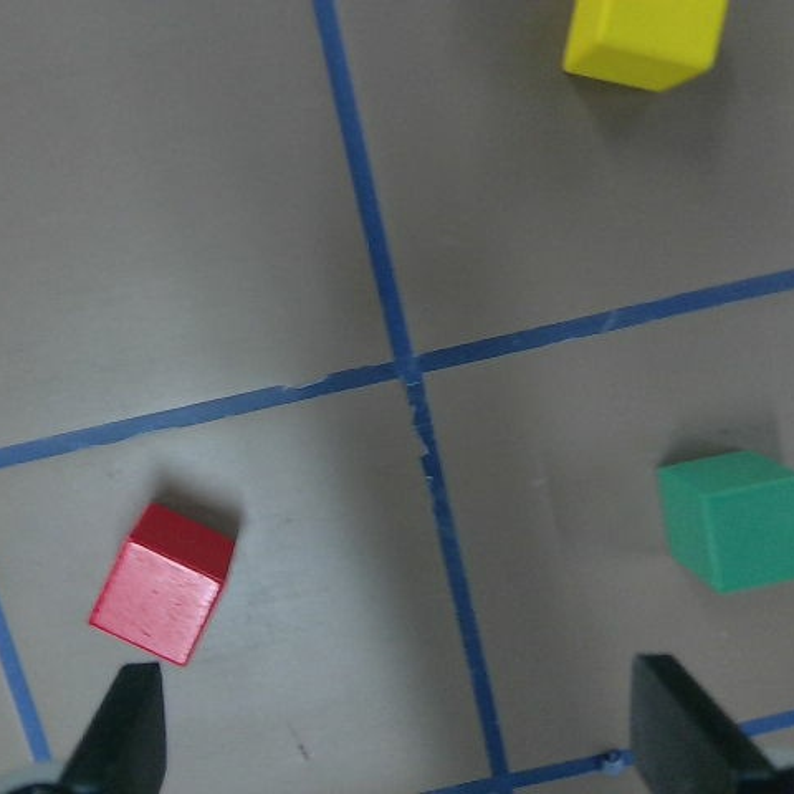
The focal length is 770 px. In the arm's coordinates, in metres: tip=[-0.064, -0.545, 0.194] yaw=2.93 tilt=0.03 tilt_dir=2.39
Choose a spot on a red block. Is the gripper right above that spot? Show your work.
Red block: at (164, 586)
Where the gripper would land: (348, 454)
Offset right in the picture ~ -0.089 m
Offset up in the picture ~ -0.052 m
Picture right, in the arm's axes = (cos(yaw), sin(yaw)) = (cos(2.93), sin(2.93)) = (-0.978, 0.210)
Picture up, in the arm's axes = (-sin(yaw), cos(yaw)) = (-0.210, -0.978)
Move = offset right * picture right + offset up * picture up = -0.089 * (-0.978, 0.210) + (-0.052) * (-0.210, -0.978) = (0.098, 0.032) m
Target = tip + move = (-0.064, -0.545) + (0.098, 0.032) = (0.034, -0.513) m
Length of the move = sqrt(0.098**2 + 0.032**2) = 0.103 m
Lined up (within 0.02 m)? 0.103 >= 0.02, so no
